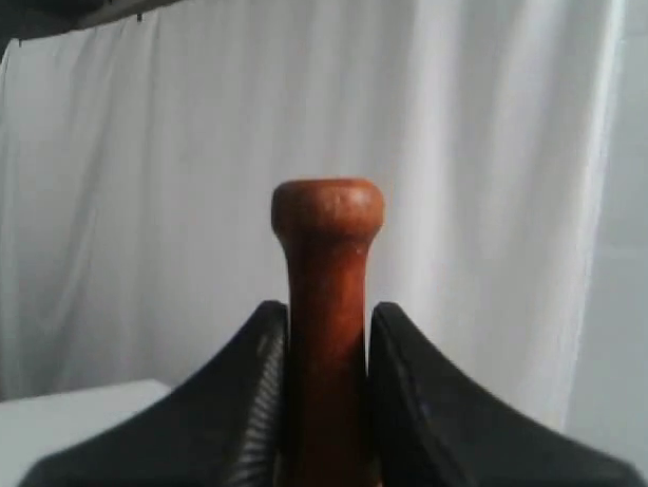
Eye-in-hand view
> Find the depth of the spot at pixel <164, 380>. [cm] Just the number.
119.2
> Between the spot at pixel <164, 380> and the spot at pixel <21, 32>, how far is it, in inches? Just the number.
60.4
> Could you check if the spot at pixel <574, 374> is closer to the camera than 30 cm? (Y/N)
N.
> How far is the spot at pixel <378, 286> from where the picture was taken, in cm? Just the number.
71.2
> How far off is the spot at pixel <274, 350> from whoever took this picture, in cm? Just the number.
9.8
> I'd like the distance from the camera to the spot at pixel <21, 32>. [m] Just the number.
1.932
